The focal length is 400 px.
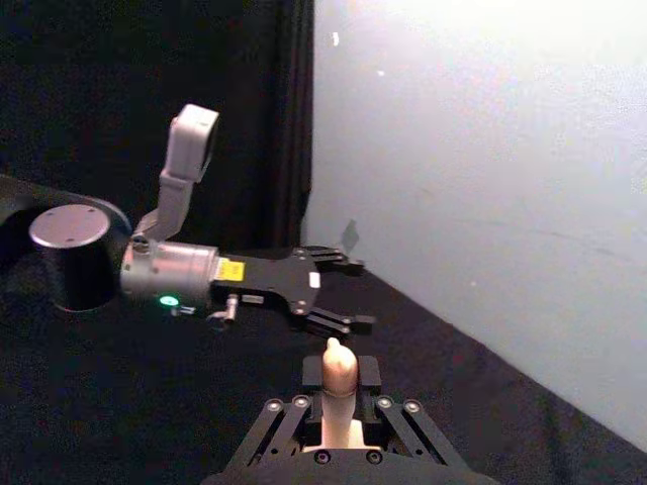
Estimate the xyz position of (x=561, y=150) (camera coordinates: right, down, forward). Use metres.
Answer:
(0.269, -0.104, 0.442)

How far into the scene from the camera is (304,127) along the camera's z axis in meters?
0.973

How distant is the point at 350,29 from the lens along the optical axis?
80.3 cm

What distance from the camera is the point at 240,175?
0.993 meters

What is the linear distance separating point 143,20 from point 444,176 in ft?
2.258

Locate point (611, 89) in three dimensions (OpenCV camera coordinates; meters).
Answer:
(0.290, -0.154, 0.394)

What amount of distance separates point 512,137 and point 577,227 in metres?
0.138

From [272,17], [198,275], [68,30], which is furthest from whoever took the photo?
[272,17]

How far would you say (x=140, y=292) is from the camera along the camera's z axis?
0.343 meters

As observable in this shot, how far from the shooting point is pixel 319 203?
97.5cm

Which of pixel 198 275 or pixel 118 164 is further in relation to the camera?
pixel 118 164

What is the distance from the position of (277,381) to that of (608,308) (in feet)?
1.177

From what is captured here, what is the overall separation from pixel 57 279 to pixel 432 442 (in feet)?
1.083

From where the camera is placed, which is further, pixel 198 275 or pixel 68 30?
pixel 68 30

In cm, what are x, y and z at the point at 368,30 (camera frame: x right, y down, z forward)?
(8.9, -40.1, 74.7)

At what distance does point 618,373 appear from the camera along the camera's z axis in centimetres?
40.7

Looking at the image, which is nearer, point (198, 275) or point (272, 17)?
point (198, 275)

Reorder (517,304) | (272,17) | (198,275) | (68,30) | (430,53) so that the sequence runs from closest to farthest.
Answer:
(198,275)
(517,304)
(430,53)
(68,30)
(272,17)

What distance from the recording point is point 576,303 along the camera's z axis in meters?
0.440

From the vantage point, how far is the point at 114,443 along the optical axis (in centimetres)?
33.8

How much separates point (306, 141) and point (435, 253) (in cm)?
48.9

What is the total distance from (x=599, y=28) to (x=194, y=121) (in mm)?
414

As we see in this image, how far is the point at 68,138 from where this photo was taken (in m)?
0.815
